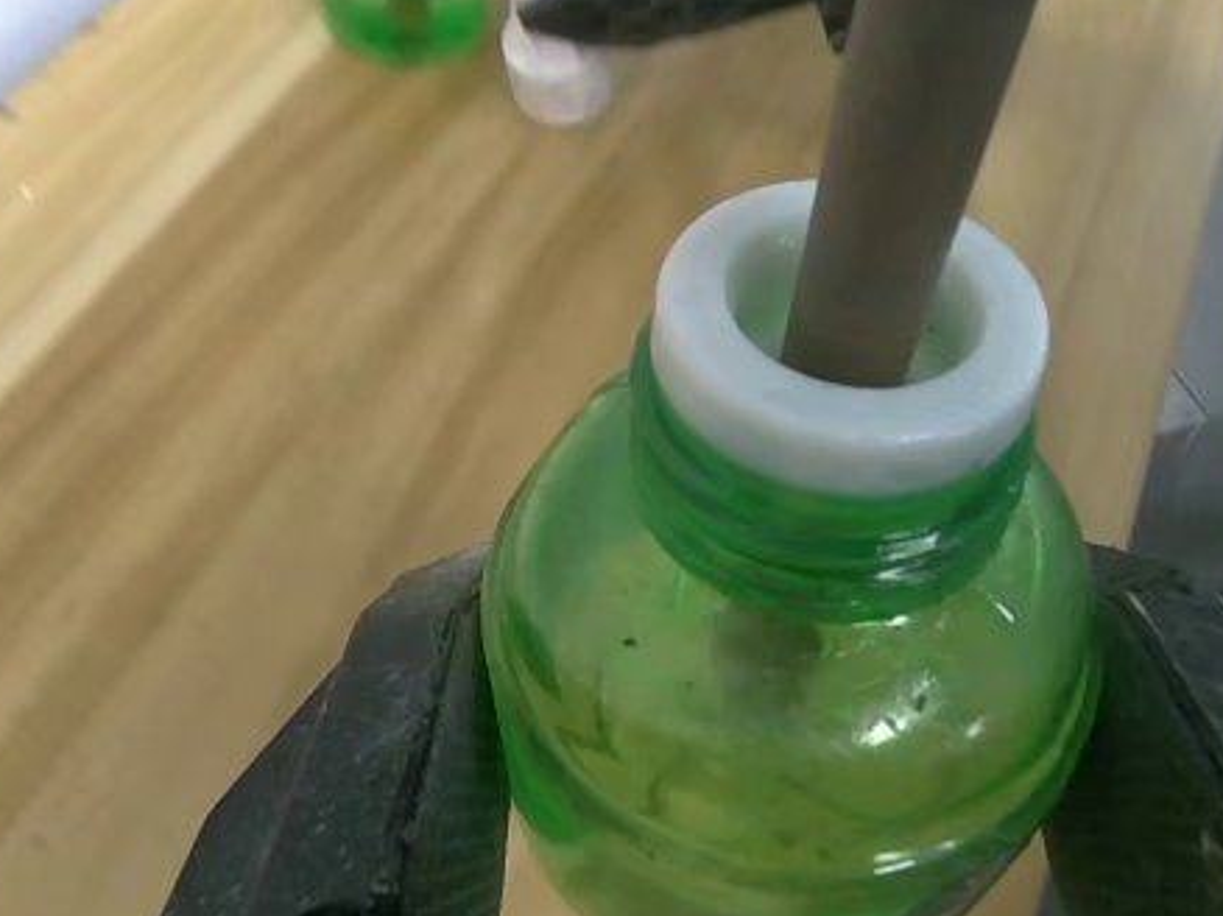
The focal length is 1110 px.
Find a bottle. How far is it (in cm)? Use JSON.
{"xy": [788, 604], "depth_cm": 6.6}
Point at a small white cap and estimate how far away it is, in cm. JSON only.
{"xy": [917, 437], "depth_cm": 5.8}
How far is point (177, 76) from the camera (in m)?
0.279
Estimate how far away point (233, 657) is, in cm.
21.1
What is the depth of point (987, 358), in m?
0.061
